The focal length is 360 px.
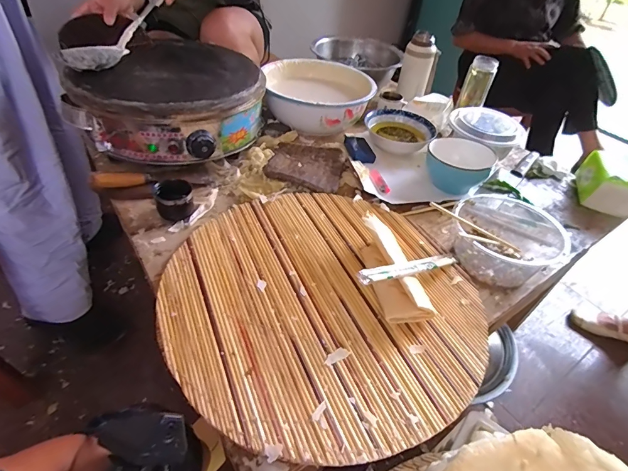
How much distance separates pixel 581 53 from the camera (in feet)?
4.288

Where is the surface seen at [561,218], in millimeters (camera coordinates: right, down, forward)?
(503, -34, 728)

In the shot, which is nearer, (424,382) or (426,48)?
(424,382)

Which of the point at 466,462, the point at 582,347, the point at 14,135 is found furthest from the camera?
the point at 582,347

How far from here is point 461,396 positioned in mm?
421

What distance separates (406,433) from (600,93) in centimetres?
149.4

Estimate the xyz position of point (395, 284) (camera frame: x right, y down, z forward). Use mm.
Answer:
(117, 71, 516)

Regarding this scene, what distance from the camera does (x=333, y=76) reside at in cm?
101.7

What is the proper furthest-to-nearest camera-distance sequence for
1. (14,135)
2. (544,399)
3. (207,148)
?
1. (544,399)
2. (14,135)
3. (207,148)

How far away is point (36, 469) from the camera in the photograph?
0.256 m

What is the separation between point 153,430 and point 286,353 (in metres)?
0.221

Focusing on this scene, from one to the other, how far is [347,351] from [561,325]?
99.1cm

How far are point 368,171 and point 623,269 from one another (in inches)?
46.47

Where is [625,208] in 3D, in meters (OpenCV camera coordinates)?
(0.636, -0.054, 0.728)

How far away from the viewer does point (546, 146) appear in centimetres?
144.8

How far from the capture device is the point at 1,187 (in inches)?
29.71

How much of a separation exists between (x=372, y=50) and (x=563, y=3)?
0.915 m

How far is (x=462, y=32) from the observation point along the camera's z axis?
152.2cm

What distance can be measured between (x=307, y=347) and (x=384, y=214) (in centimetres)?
32.2

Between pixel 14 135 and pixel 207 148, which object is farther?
pixel 14 135

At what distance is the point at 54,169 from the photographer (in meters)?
0.870

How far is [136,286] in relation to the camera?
112.6cm

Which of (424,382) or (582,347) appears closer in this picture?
(424,382)
